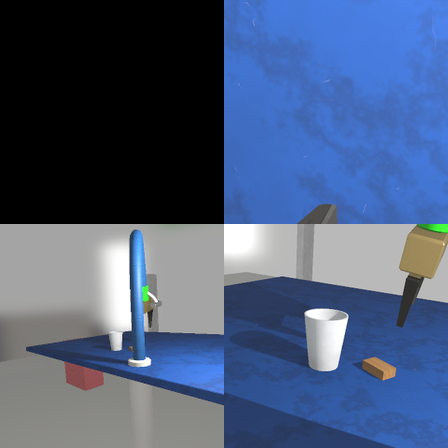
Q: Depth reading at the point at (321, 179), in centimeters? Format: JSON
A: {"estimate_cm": 31}
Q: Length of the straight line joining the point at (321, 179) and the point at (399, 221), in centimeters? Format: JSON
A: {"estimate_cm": 6}
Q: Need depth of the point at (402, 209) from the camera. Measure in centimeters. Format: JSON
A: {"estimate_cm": 29}
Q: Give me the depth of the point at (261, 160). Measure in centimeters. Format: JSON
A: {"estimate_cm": 33}
